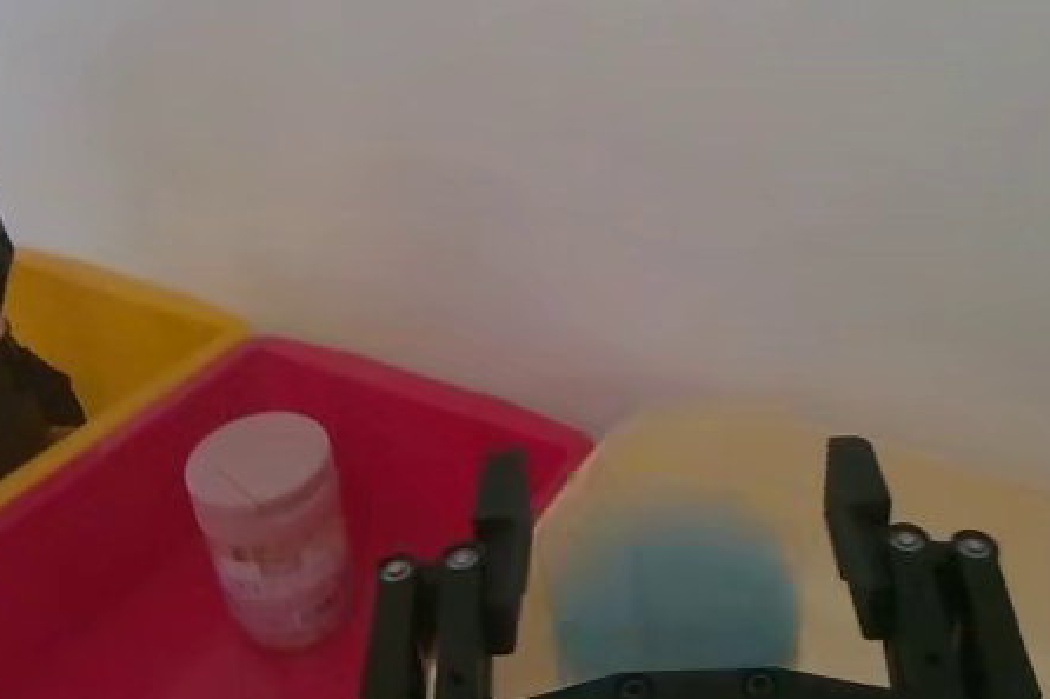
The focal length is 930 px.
Q: Let me know the length of the pink jar.
A: 3.5in
